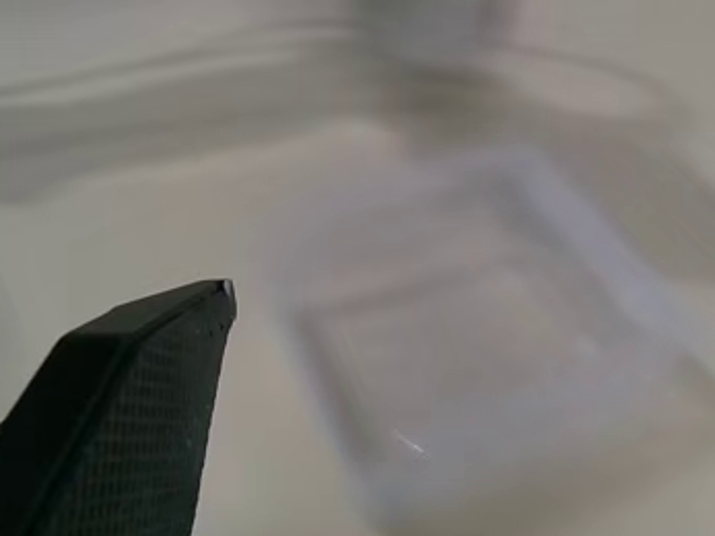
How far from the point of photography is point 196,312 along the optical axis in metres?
0.093

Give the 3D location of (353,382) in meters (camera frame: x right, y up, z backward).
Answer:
(-0.001, -0.036, -0.266)

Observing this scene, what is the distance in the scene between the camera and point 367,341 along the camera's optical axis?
279 millimetres

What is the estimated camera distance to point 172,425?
84mm

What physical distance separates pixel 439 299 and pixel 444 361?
0.029 meters

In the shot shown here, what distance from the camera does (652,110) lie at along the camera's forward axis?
1.230 ft

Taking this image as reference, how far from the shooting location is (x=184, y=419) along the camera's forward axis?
88 mm

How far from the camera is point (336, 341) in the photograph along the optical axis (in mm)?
279

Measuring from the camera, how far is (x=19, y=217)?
1.086ft

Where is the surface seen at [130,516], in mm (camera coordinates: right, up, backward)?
(-19, -21, -74)

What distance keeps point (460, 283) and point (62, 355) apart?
22.9 centimetres

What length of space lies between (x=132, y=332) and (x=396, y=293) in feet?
0.714

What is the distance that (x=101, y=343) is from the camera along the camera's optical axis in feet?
0.255

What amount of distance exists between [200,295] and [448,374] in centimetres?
18.1

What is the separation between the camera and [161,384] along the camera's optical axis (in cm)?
8.2

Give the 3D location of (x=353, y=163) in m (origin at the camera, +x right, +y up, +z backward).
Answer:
(-0.002, 0.045, -0.349)
